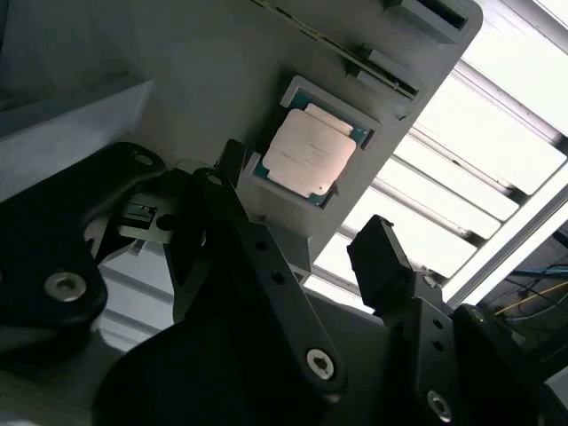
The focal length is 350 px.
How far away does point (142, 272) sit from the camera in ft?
0.861

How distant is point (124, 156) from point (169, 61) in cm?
11.4

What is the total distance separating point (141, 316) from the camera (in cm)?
28.3

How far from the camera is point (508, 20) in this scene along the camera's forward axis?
0.188 m

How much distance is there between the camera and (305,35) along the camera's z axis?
185mm

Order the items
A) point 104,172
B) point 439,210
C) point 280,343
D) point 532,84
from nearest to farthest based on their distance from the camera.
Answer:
point 280,343, point 104,172, point 532,84, point 439,210

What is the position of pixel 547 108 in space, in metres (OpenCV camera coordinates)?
(0.160, -0.062, 0.210)

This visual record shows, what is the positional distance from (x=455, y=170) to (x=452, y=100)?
4.6cm

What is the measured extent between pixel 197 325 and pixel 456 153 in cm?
20.8

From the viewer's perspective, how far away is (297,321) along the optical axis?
0.069m

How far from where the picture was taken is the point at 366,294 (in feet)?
0.425

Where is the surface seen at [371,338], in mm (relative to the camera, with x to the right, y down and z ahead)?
(21, 31, 84)

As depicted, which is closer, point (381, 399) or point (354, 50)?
point (381, 399)

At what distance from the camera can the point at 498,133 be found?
216 mm

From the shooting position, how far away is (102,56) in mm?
189

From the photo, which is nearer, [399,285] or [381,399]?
[381,399]

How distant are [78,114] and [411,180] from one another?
0.190 m

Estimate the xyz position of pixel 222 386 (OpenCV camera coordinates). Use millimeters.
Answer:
(-10, 30, 60)

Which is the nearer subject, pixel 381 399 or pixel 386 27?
pixel 381 399

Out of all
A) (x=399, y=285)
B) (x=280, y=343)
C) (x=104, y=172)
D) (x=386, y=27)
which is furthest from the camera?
(x=386, y=27)

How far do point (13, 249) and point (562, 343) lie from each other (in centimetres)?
186.8

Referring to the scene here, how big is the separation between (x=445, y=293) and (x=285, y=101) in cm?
19.5

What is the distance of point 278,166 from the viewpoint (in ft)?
0.664
